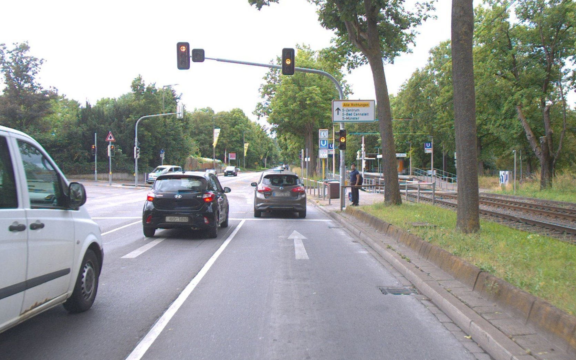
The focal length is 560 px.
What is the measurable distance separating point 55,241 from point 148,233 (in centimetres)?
775

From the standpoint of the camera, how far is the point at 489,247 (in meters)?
8.04

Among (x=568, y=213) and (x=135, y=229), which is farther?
(x=568, y=213)

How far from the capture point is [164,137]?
63.4 meters

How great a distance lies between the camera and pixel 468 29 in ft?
33.5

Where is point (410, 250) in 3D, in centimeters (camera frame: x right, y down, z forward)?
(215, 119, 974)

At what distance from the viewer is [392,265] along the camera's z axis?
9229 mm

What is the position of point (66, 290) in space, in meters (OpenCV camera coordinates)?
(-2.16, 1.02, 5.49)

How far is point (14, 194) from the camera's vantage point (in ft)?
14.6

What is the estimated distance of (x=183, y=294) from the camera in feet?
23.1

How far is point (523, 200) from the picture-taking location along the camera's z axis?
94.0 ft

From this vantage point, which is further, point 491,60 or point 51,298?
point 491,60

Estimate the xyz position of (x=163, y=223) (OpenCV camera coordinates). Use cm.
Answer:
(-278, 94, 1250)

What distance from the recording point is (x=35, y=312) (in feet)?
15.8

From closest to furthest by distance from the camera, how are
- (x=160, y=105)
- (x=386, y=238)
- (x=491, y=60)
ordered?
(x=386, y=238) < (x=491, y=60) < (x=160, y=105)

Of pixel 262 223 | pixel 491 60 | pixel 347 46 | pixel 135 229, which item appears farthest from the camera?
pixel 491 60

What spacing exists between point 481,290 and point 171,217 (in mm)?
7749

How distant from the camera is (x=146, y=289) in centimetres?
729

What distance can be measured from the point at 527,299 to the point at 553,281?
2.66ft

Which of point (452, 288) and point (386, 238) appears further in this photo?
point (386, 238)

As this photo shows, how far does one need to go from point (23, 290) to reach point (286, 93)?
4774 centimetres

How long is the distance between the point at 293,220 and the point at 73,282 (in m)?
12.5

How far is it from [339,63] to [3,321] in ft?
64.4
